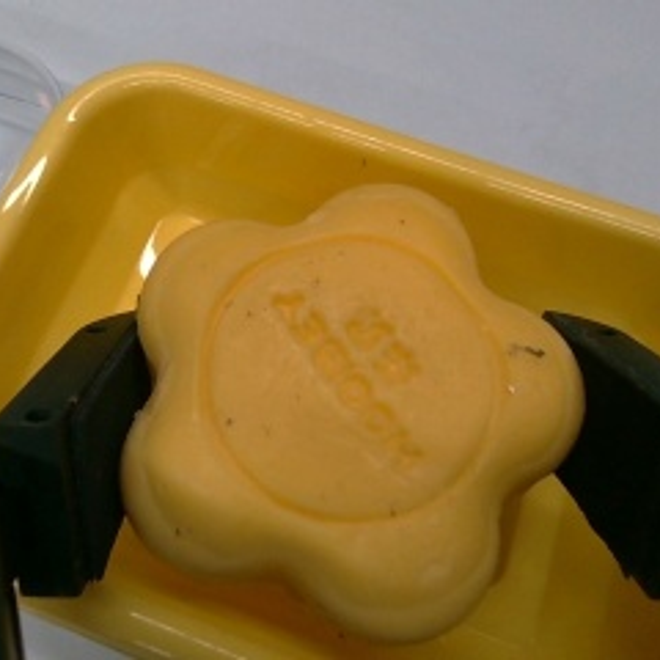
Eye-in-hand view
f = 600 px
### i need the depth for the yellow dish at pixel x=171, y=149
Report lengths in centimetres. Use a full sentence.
The distance between the lens and the yellow dish at pixel x=171, y=149 is 11.8 centimetres.

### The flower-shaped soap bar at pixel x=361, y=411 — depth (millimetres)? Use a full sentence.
In camera coordinates, the flower-shaped soap bar at pixel x=361, y=411 has a depth of 67 millimetres.

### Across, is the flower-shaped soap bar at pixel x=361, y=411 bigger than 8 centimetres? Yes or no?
No

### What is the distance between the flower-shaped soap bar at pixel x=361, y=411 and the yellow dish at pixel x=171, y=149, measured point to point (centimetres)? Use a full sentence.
A straight line from the flower-shaped soap bar at pixel x=361, y=411 to the yellow dish at pixel x=171, y=149 would be 7.5 centimetres long.

